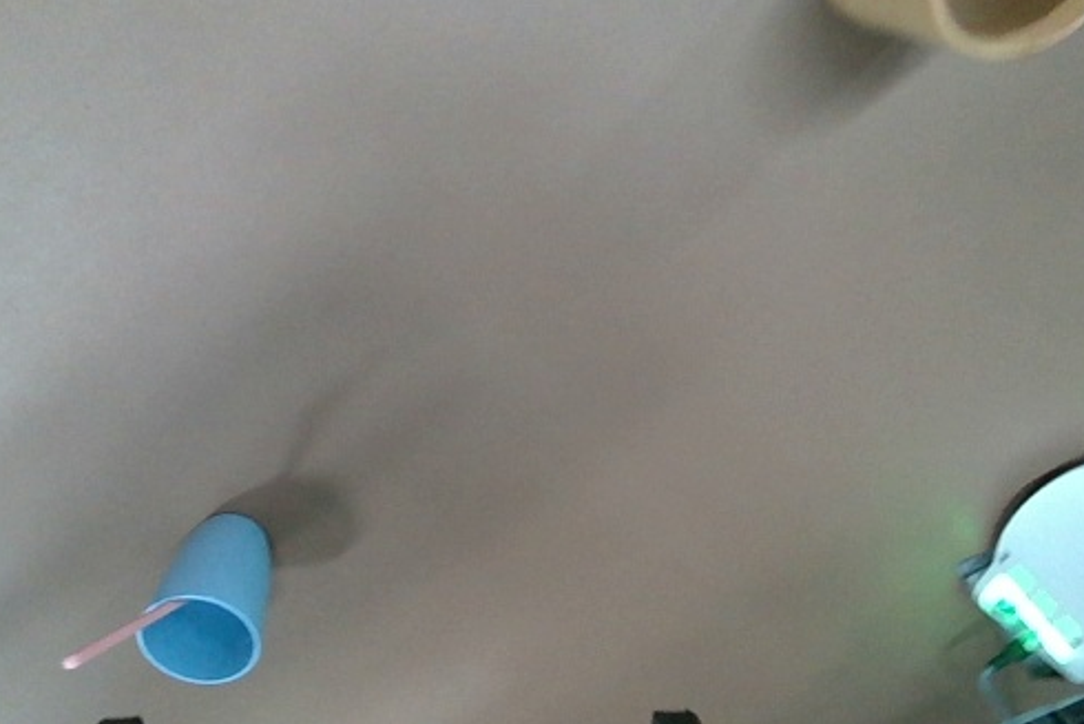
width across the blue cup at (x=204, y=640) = 6.9 cm
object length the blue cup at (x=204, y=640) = 11.6 cm
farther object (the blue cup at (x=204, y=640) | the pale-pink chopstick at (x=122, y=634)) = the blue cup
